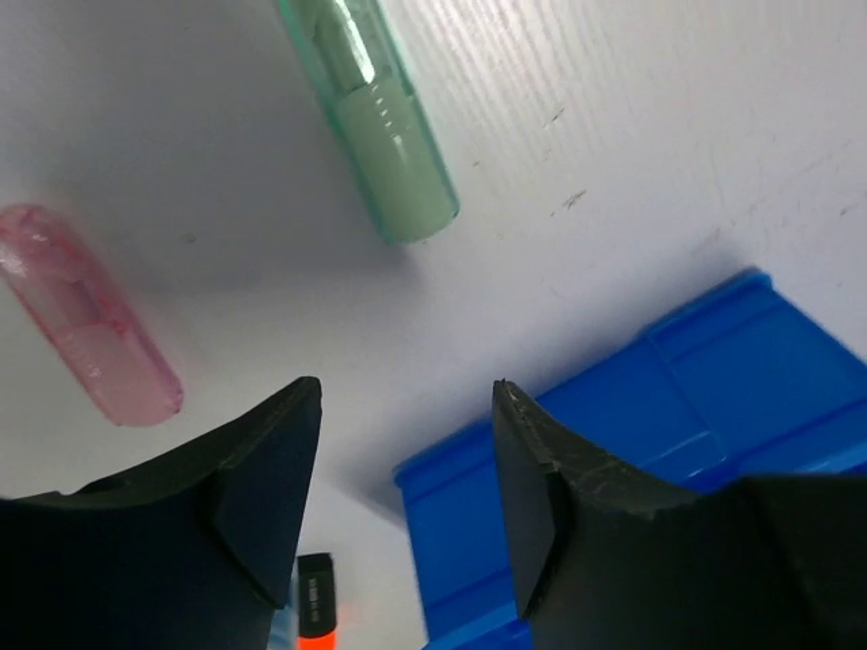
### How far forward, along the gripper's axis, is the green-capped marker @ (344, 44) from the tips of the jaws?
Estimated 5.9 centimeters.

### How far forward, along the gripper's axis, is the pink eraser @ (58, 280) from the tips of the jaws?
Estimated 2.9 centimeters.

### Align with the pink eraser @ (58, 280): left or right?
I'm going with left.

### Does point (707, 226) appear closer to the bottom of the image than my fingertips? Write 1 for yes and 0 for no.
0.

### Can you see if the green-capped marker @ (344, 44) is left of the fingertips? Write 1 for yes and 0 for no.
1

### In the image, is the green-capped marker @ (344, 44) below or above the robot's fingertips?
In the image, the green-capped marker @ (344, 44) is above the robot's fingertips.

